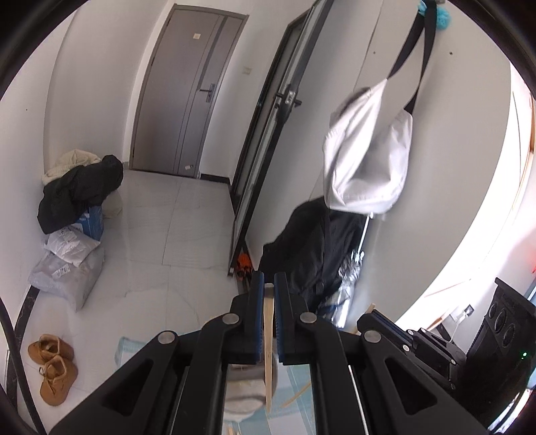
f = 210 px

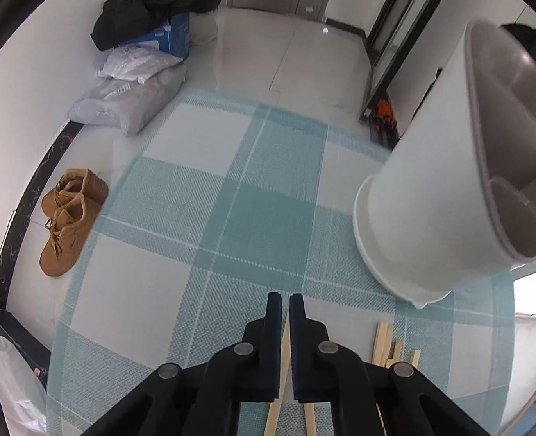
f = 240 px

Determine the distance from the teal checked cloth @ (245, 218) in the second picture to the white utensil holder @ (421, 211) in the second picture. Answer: 0.11 m
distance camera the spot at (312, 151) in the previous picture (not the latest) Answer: 0.76 m
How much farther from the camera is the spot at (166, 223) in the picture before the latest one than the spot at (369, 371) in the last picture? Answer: 1.34 m
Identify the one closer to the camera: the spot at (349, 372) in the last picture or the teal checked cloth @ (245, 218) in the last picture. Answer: the spot at (349, 372) in the last picture
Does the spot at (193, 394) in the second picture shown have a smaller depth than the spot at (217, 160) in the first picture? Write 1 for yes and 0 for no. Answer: 1
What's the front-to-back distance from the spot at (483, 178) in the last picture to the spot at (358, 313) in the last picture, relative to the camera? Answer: 0.08 m
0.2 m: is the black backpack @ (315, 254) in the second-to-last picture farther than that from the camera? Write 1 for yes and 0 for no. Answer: 1
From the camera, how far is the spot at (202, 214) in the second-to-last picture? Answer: 1.68 m
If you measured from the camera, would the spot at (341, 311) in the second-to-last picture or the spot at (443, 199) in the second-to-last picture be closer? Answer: the spot at (443, 199) in the second-to-last picture
